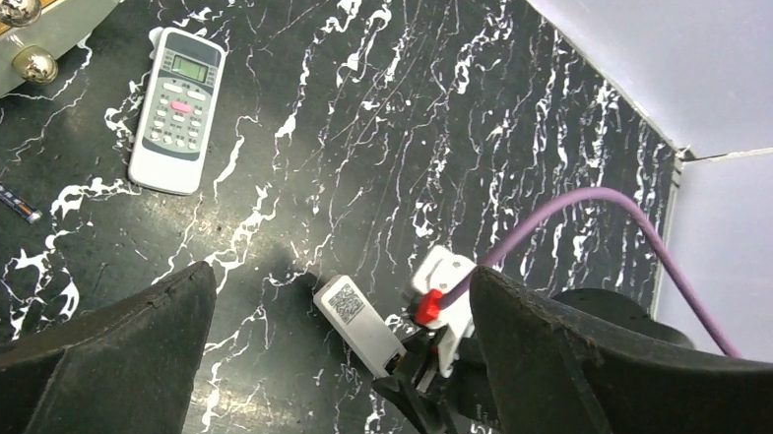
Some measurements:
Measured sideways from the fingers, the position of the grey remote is 136 mm to the left.
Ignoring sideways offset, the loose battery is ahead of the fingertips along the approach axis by 123 mm.
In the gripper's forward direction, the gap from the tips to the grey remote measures 210 mm.
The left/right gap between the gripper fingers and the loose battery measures 238 mm to the left.
